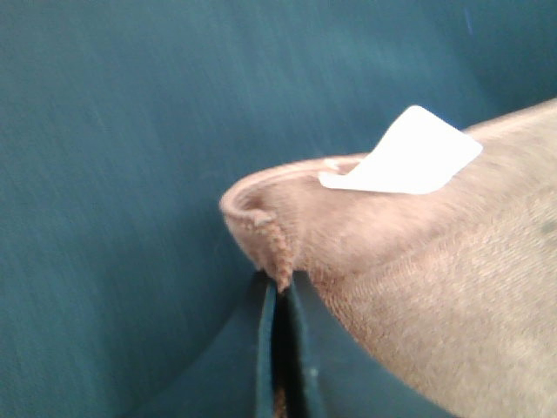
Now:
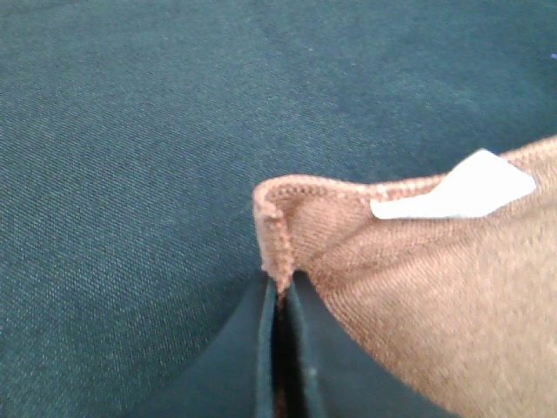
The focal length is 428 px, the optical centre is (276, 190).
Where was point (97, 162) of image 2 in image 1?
[65, 120]
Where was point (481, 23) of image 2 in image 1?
out of view
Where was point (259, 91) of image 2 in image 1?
[210, 52]
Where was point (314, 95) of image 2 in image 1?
[260, 58]
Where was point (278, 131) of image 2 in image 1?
[227, 93]
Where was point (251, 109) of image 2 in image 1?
[203, 70]
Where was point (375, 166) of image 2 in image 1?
[308, 127]
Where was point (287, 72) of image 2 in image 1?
[236, 34]
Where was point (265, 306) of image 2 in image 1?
on the gripper
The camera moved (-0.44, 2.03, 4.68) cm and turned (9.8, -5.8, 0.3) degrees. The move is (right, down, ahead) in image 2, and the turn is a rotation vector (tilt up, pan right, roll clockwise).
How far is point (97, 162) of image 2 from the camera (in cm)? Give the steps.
In image 1: (65, 120)
Lens distortion: small
With the camera's turn undone = (65, 120) rotated by (-9.8, 5.8, -0.3) degrees = (119, 196)
Disparity in y = 196 - 162 = 34 px
Pixels from centre = 196 - 190 = 6 px
Depth = (focal length * move down - pixels from centre * move ahead) / disparity = (428 * 2.03 - 6 * 4.68) / 34 = (868.84 - 28.08) / 34 = 840.76 / 34 = 24.7 cm
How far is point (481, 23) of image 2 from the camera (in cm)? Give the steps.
In image 1: out of view, so can't triangulate
Depth: about 31.5 cm
